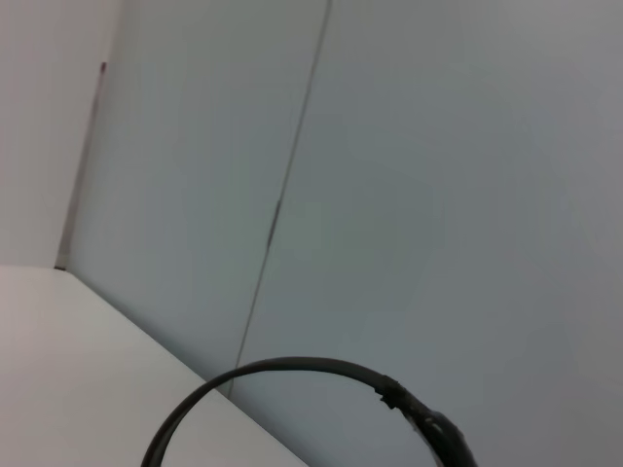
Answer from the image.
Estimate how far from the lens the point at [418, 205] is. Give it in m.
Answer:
roughly 0.452 metres
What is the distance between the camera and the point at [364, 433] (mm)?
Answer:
roughly 472 millimetres
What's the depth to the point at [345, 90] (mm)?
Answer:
roughly 510 millimetres
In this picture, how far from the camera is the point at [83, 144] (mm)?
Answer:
roughly 813 millimetres
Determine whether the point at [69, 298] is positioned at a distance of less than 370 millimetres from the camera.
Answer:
no
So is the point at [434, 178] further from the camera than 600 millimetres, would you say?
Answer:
no
